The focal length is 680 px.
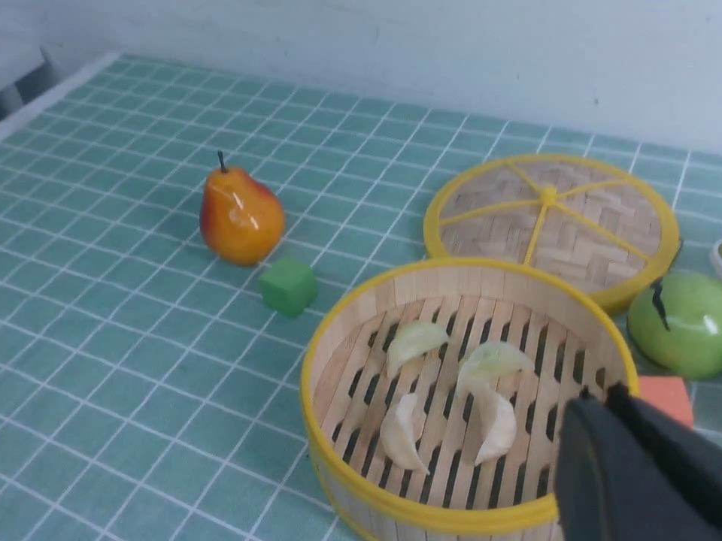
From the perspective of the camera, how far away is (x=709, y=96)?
697mm

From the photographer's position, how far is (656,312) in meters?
0.491

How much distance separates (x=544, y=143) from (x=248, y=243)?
0.368 m

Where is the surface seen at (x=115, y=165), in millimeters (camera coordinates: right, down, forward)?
(-312, -133, 860)

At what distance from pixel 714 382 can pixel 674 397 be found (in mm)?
69

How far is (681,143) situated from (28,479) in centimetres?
70.2

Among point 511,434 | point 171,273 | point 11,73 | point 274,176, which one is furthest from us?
point 11,73

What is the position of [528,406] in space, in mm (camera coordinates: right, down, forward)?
(118, 96, 485)

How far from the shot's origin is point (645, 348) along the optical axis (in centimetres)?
49.8

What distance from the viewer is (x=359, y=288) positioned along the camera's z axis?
53.3 centimetres

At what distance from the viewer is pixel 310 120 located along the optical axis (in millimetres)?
888

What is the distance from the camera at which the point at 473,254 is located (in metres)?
0.610

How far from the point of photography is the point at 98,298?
66.6cm

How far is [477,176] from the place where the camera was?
0.699 m

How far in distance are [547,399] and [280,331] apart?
0.776 ft

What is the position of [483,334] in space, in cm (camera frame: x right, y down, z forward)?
(9.6, 5.1, 54.2)

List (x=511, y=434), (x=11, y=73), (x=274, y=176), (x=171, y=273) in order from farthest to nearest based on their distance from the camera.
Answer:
(x=11, y=73) > (x=274, y=176) > (x=171, y=273) > (x=511, y=434)

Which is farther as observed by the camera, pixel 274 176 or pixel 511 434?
pixel 274 176

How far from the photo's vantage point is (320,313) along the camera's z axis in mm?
611

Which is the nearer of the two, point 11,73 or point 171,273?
point 171,273

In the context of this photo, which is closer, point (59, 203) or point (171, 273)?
point (171, 273)

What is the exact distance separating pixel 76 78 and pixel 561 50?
2.487 feet

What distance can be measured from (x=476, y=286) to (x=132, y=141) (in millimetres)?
560
